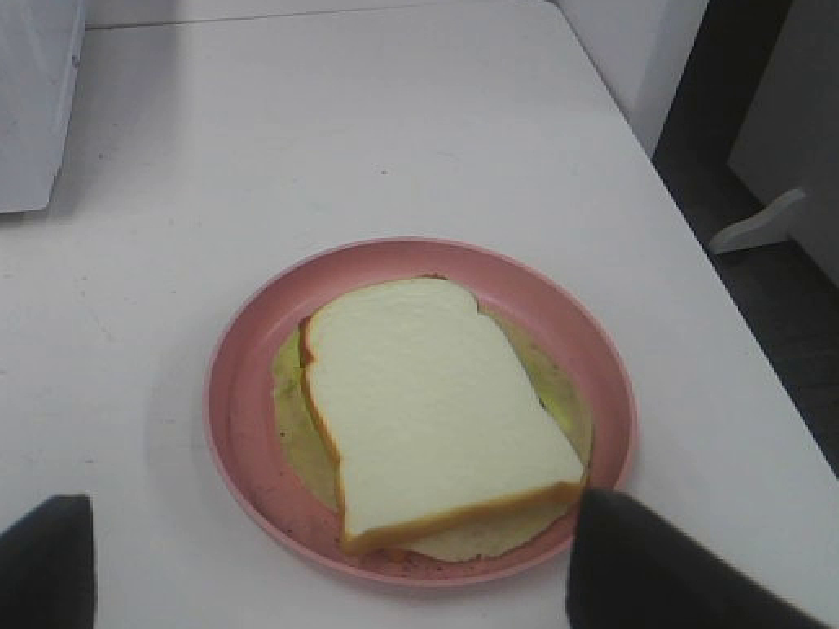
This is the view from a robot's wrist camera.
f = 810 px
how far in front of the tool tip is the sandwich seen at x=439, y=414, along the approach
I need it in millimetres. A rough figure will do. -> 231 millimetres
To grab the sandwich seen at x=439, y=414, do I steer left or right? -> right
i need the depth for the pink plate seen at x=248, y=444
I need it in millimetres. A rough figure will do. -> 408 millimetres
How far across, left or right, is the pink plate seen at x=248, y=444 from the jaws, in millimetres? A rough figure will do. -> 36 millimetres to the left
